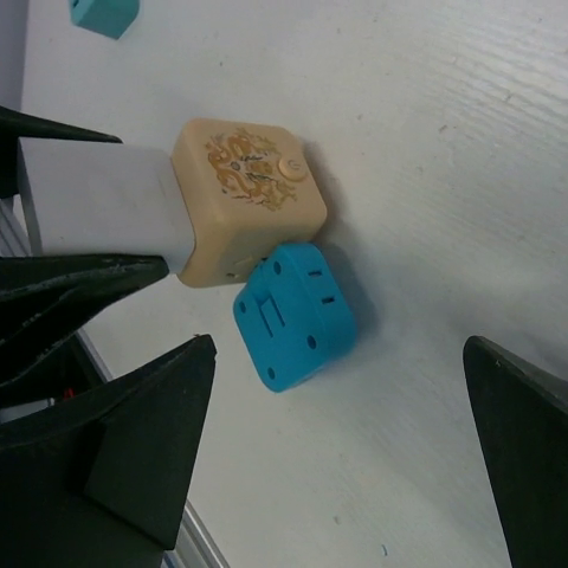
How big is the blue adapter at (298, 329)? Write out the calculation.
Actual span ≈ 5.6 cm
Edge pixels: (263, 260), (319, 370)
Apparent span = sqrt((319 - 263)^2 + (370 - 260)^2) = 123 px
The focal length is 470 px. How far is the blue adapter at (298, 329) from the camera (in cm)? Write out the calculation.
Depth = focal length * actual span / apparent span = 470 * 5.6 / 123 = 21.4 cm
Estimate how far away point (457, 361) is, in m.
0.188
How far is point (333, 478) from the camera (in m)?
0.242
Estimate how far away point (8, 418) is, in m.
0.421
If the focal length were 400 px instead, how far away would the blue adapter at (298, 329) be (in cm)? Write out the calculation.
Depth = focal length * actual span / apparent span = 400 * 5.6 / 123 = 18.2 cm
